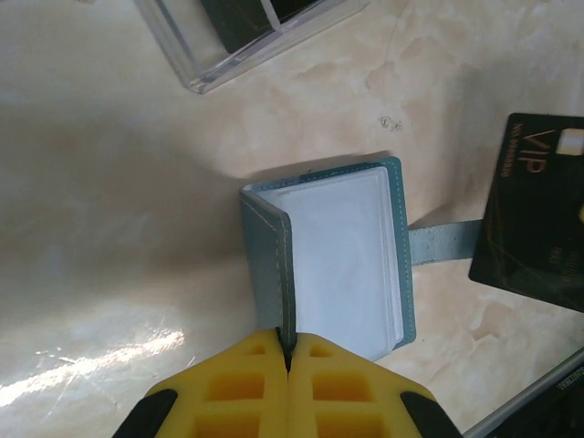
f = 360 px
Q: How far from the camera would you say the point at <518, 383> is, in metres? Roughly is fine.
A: 0.28
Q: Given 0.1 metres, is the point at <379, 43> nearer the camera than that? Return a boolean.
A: False
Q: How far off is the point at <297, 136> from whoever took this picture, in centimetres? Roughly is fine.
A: 16
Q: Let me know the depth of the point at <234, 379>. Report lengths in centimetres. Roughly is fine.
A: 7
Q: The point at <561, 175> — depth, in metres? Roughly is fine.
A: 0.16
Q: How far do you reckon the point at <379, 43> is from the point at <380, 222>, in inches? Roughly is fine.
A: 3
